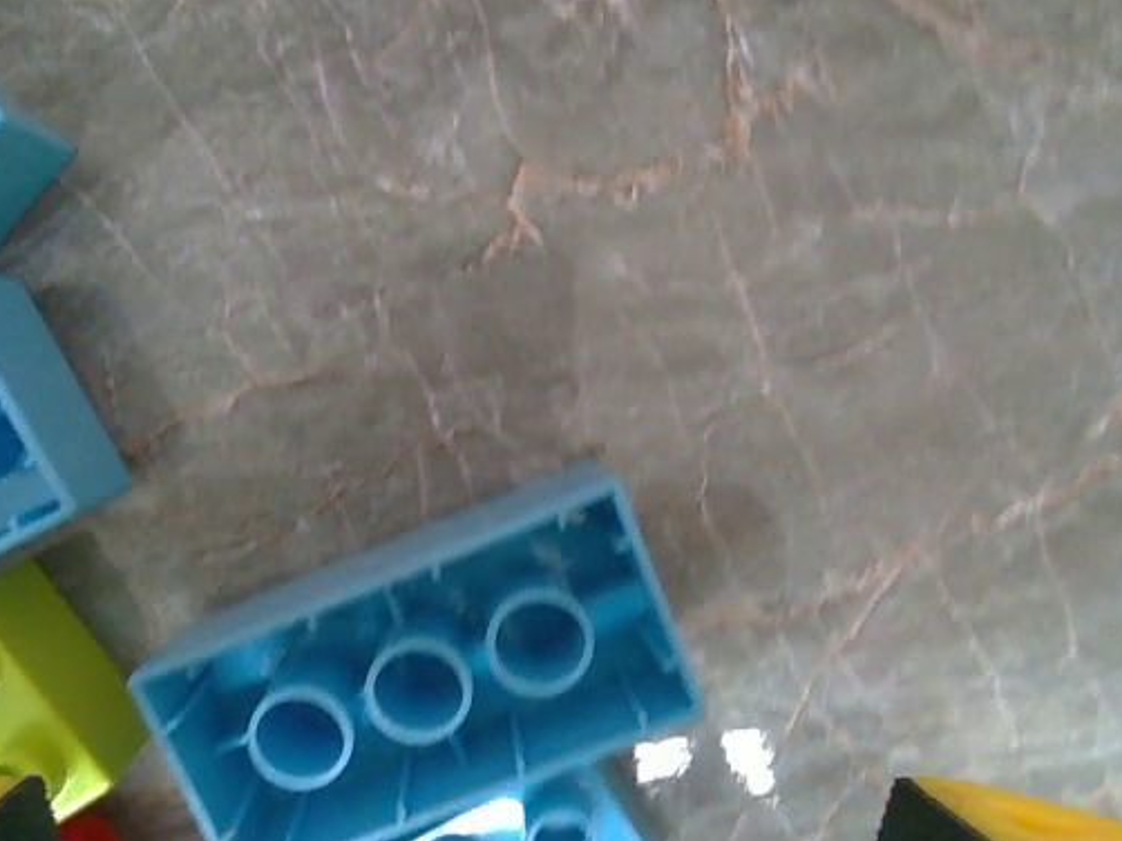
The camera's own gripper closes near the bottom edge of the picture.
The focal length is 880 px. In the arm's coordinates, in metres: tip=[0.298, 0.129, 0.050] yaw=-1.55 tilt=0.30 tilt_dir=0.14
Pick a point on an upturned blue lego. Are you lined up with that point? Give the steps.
Upturned blue lego: pixel (410, 698)
Spot straight below the gripper: (470, 744)
Gap right in the image ≈ -0.008 m
Gap up in the image ≈ 0.006 m
Image right, in the arm's axes = (cos(yaw), sin(yaw)) = (cos(-1.55), sin(-1.55)) = (0.021, -1.000)
Image up, in the arm's axes = (-sin(yaw), cos(yaw)) = (1.000, 0.021)
Move = gap right × image right + gap up × image up = -0.008 × (0.021, -1.000) + 0.006 × (1.000, 0.021) = (0.006, 0.008) m
New position = tip + move = (0.298, 0.129) + (0.006, 0.008) = (0.304, 0.137) m
Distance to move = √(0.006² + 0.008²) = 0.010 m
Lined up (within 0.02 m)? 0.010 < 0.02, so yes
